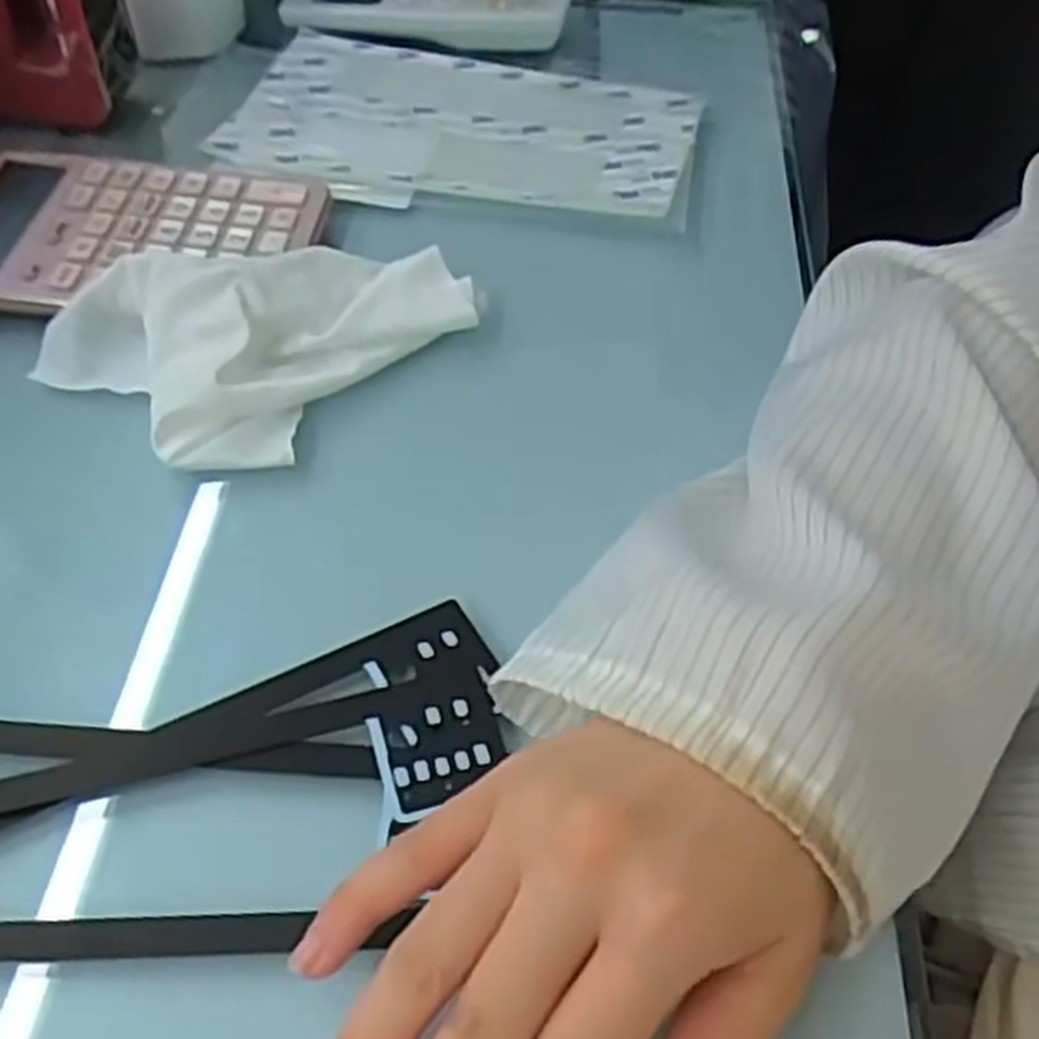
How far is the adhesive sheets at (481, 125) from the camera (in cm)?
52.8
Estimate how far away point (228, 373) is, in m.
0.39
